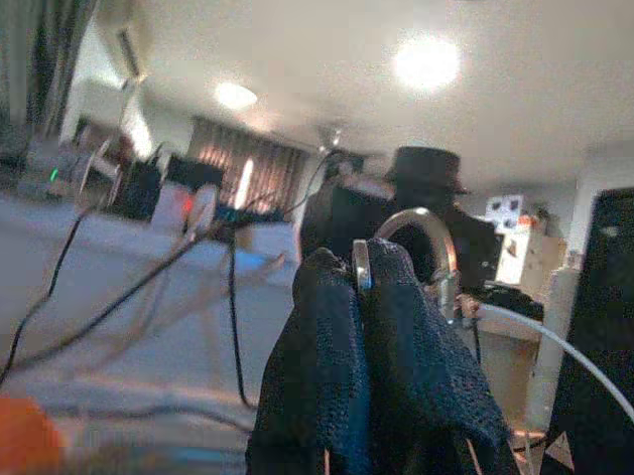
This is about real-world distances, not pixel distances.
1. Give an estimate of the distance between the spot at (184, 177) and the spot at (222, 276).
around 15.7 cm
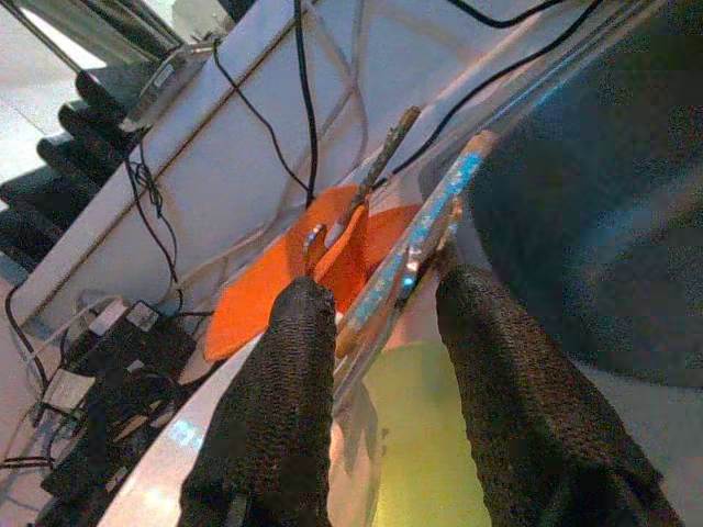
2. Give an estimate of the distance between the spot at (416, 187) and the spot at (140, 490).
around 34.3 cm
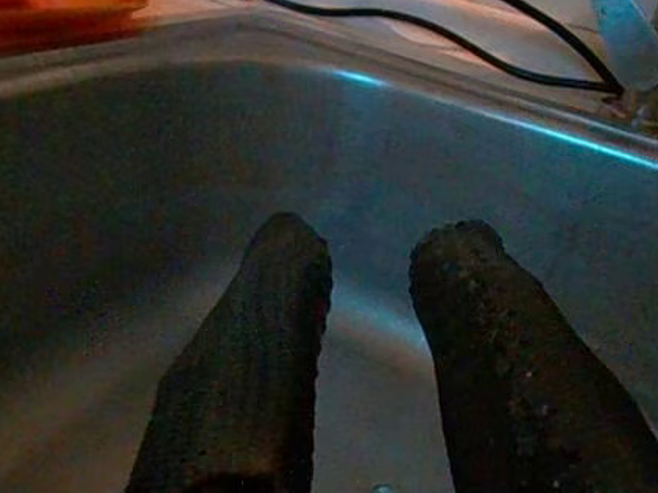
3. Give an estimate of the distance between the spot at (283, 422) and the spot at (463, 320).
around 2.9 cm
